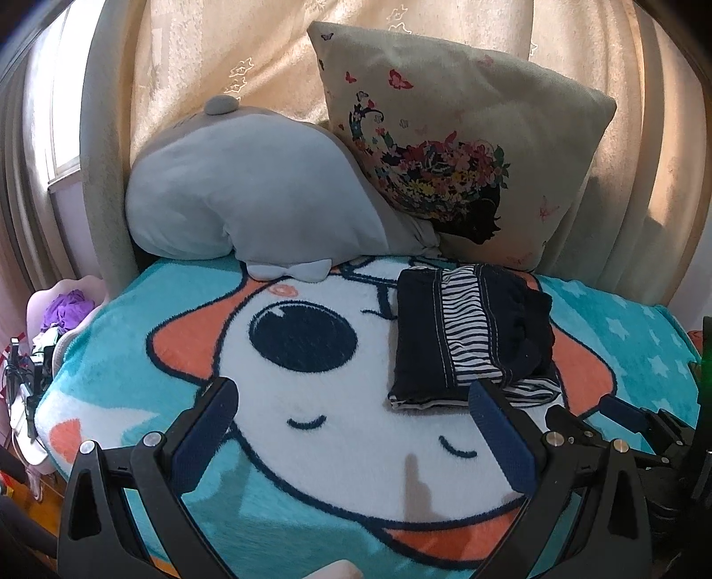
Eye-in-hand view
So how far away from us is the spot at column 294, row 168 in this picture? Use a full sentence.
Answer:
The spot at column 294, row 168 sits 268 mm from the camera.
So how far away from us is the spot at column 514, row 166 in this picture? Use a full sentence.
Answer:
The camera depth at the spot at column 514, row 166 is 238 mm.
Depth reading at the spot at column 511, row 137? Use a full sentence.
Answer:
The estimated depth of the spot at column 511, row 137 from the camera is 216 mm.
Of the spot at column 216, row 470 and the spot at column 311, row 105, which one is farther from the camera? Use a full sentence.
Answer:
Of the spot at column 311, row 105 and the spot at column 216, row 470, the camera is farther from the spot at column 311, row 105.
What is the depth value of the spot at column 277, row 269? Use a full sentence.
Answer:
Along the camera's viewing axis, the spot at column 277, row 269 is 318 mm out.
What is the distance between the spot at column 277, row 269 and the spot at column 216, row 470, measured point to point? Use a full sentence.
Answer:
The spot at column 216, row 470 lies at a distance from the spot at column 277, row 269 of about 233 mm.
